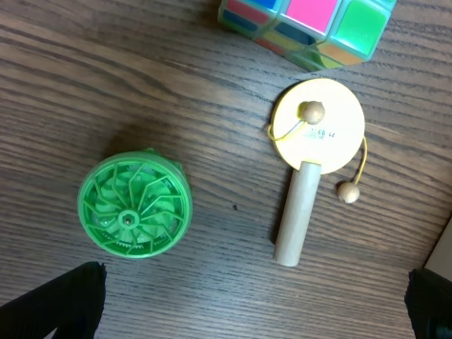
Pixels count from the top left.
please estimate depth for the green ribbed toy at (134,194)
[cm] 14.1 cm
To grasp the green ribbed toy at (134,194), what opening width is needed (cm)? 5.0 cm
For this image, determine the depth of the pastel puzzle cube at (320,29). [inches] 4.1 in
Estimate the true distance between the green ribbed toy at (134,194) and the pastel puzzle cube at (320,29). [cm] 10.4 cm
